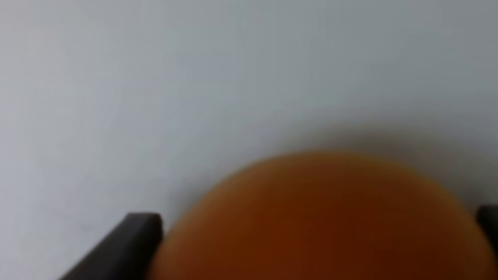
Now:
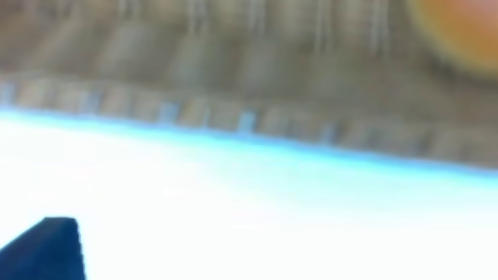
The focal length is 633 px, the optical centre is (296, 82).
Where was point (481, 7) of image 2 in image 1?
out of view
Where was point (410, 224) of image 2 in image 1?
out of view
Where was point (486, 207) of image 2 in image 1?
out of view
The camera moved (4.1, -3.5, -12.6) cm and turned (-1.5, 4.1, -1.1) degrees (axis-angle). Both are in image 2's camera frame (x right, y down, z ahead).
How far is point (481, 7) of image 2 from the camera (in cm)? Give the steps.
Match in image 1: out of view, so can't triangulate
Depth by eye ≈ 20.5 cm
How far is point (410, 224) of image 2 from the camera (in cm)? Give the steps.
Match in image 1: out of view, so can't triangulate
Depth by eye ≈ 25.9 cm
